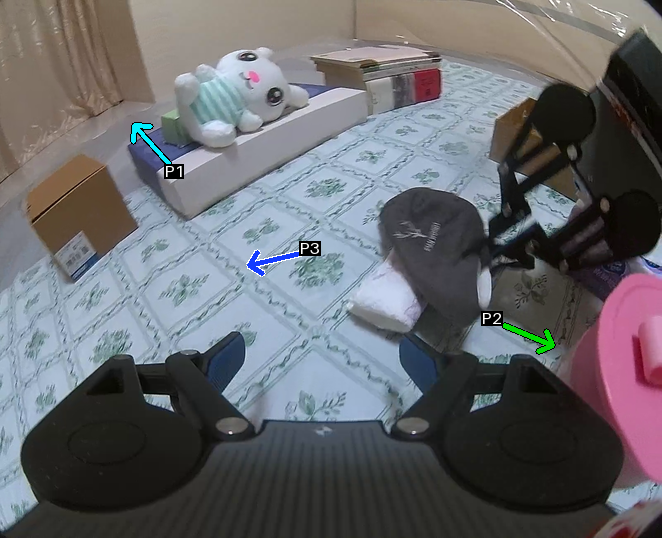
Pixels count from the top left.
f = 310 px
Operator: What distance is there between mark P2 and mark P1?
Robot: 41.8 inches
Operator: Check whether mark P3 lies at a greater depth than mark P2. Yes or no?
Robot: Yes
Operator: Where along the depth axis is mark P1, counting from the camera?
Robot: 29.5 inches
